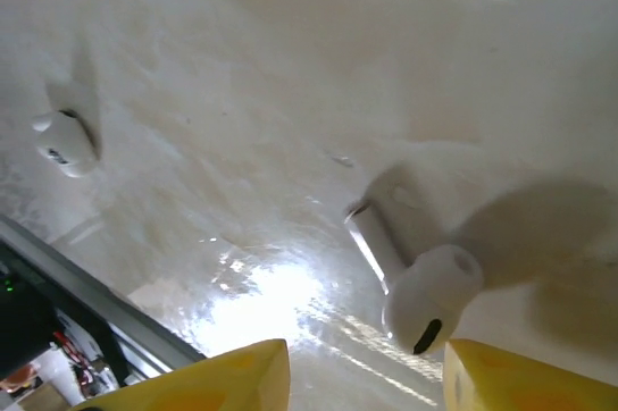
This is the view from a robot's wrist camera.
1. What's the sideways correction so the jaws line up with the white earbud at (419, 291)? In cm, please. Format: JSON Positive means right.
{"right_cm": 1.0}
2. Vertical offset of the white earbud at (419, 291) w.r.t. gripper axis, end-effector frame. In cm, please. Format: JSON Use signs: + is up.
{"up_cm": 2.0}
